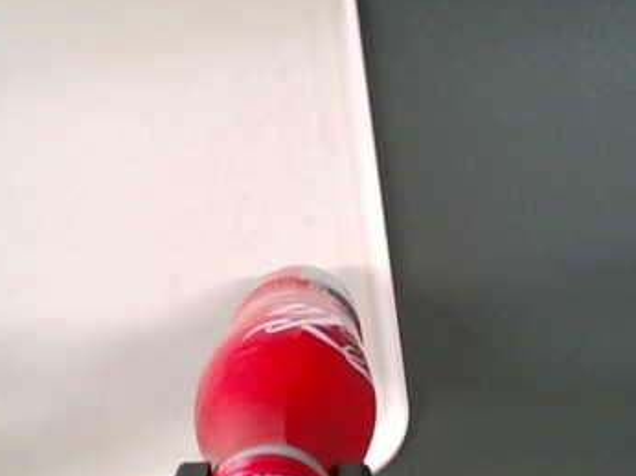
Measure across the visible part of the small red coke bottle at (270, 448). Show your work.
Physical size ≈ 4.0 cm
Edge pixels: (200, 448), (366, 450)
Size in pixels = √((366 - 200)² + (450 - 448)²) = 166 px
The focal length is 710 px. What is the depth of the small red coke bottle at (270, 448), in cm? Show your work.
Depth = focal length · physical size / size in pixels = 710 · 4.0 / 166 = 17.1 cm
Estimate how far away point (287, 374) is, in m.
0.174
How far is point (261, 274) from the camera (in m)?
0.341
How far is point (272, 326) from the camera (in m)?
0.193
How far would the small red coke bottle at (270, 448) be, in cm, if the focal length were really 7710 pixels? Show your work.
Depth = focal length · physical size / size in pixels = 7710 · 4.0 / 166 = 185.8 cm
